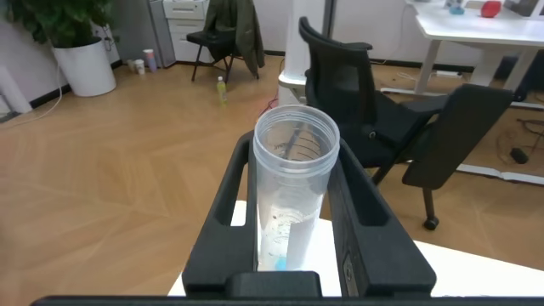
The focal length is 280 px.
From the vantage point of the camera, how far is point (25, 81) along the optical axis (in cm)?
210.0

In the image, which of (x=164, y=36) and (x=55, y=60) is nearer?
(x=55, y=60)

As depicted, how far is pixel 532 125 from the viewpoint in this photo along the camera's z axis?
71.98 inches

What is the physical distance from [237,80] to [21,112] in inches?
67.81

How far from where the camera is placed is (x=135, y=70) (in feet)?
8.975

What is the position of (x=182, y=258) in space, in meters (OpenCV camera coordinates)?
(-0.346, 0.436, 1.114)

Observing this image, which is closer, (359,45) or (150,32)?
(359,45)

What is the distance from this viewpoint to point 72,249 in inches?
45.09

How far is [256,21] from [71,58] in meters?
1.458

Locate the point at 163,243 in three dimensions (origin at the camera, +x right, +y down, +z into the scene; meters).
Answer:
(-0.444, 0.393, 1.172)

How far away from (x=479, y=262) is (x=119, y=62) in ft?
10.813

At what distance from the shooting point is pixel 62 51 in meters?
2.056

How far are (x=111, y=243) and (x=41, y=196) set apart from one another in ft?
1.856

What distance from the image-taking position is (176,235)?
120.6 centimetres

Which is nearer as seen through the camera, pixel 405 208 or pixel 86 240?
pixel 86 240

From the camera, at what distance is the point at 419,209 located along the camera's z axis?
1284 mm

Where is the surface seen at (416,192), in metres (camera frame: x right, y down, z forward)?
(0.749, 0.204, 1.365)

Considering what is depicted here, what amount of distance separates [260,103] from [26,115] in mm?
1796

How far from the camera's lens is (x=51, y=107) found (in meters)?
2.162

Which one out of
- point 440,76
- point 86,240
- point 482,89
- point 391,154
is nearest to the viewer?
point 482,89

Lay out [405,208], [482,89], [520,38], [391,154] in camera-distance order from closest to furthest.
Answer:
[482,89], [391,154], [520,38], [405,208]

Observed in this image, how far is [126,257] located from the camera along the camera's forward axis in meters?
1.121

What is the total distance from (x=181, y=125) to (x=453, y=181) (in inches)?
66.23
